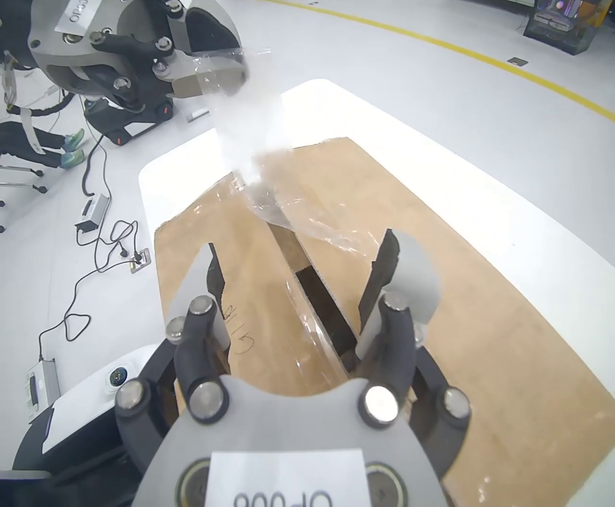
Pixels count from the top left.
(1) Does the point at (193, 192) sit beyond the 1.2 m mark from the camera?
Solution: no
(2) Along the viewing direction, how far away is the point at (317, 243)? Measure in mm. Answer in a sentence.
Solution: The distance between the lens and the point at (317, 243) is 163 mm.
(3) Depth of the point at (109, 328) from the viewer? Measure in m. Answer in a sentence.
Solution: The point at (109, 328) is at a depth of 1.033 m.
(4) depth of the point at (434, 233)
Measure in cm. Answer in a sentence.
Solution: From the lens, the point at (434, 233) is about 15.7 cm away.
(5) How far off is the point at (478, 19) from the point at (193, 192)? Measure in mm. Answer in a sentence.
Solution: A string stretched from the point at (193, 192) to the point at (478, 19) would measure 3033 mm.
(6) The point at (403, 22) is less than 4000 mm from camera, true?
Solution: yes
